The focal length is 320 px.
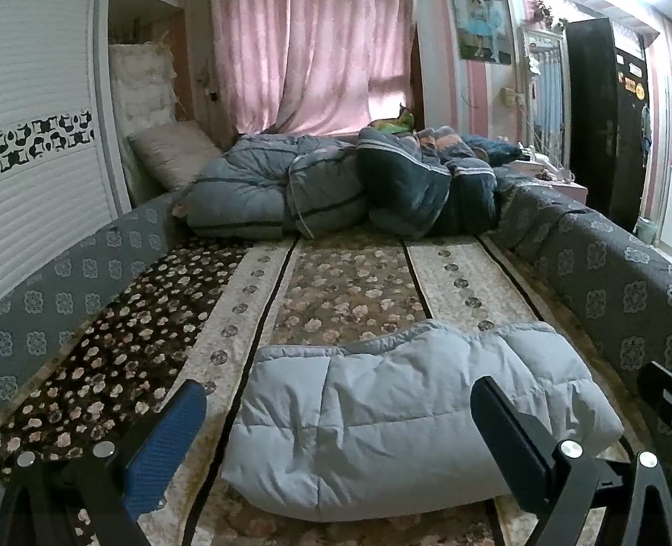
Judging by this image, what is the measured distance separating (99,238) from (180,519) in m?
1.061

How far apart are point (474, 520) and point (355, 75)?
2254 mm

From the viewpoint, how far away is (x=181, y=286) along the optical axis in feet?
3.416

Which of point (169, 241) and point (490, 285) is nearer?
point (490, 285)

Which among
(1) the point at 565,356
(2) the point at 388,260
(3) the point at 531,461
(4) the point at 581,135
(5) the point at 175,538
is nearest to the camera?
(3) the point at 531,461

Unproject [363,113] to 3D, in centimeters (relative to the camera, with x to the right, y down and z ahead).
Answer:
(18.7, -111.5, 205.2)

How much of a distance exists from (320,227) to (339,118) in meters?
1.099

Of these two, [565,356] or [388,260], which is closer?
[565,356]

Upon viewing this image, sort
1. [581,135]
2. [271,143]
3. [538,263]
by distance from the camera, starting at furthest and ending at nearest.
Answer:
[581,135] → [271,143] → [538,263]

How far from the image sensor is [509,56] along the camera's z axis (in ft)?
5.515

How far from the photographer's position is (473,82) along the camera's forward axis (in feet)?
6.000

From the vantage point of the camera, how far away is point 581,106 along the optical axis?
1701 millimetres

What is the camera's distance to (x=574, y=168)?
2.019 m

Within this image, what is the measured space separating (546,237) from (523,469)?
988mm

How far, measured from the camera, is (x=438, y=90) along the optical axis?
1.873 m

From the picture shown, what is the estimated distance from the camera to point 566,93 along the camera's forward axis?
1732 mm

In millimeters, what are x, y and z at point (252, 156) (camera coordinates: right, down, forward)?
(-387, -551, 1417)

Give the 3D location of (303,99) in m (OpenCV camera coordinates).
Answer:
(-0.206, -1.119, 1.870)

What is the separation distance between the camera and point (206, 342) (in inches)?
30.31

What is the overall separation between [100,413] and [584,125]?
312.3 centimetres

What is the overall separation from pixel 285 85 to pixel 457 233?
56.68 inches

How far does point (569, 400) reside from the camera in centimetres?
35.5

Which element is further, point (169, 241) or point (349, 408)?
point (169, 241)
